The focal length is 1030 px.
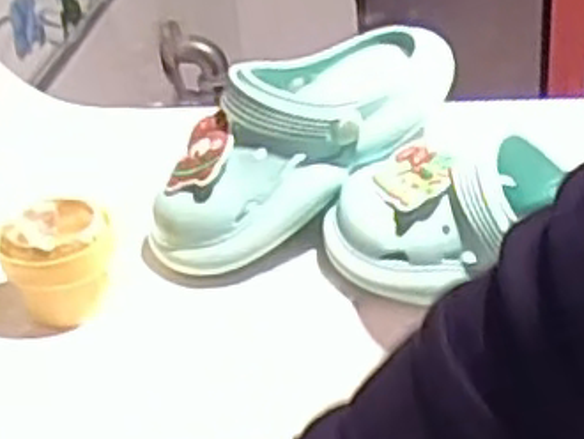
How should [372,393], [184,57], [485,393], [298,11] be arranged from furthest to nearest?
[298,11], [184,57], [372,393], [485,393]

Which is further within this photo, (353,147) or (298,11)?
(298,11)

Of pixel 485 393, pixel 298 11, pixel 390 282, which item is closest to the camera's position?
pixel 485 393

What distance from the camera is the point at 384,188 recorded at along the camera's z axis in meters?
0.549

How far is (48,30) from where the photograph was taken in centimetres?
86.7

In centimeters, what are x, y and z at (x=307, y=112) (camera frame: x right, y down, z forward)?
(0.8, -5.7, 54.9)

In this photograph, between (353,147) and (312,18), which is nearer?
(353,147)

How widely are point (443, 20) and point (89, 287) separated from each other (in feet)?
4.722

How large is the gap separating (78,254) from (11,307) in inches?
2.72

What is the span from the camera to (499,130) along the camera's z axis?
2.091 ft

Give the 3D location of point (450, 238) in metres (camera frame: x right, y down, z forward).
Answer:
(0.080, 0.009, 0.517)

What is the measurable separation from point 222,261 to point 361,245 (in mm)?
80

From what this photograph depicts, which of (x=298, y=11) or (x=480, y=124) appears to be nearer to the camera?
(x=480, y=124)

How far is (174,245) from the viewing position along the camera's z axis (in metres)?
0.571

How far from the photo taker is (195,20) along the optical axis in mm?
1433

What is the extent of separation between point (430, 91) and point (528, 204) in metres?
0.100

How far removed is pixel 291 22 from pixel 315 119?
1064mm

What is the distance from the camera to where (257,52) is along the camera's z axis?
1.575m

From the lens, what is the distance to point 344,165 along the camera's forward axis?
0.571 metres

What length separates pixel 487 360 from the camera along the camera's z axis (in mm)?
274

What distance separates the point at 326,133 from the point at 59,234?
0.155 m

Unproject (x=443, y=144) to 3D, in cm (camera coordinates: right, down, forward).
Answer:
(9.5, -4.7, 63.9)

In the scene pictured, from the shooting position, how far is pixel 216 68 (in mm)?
1250
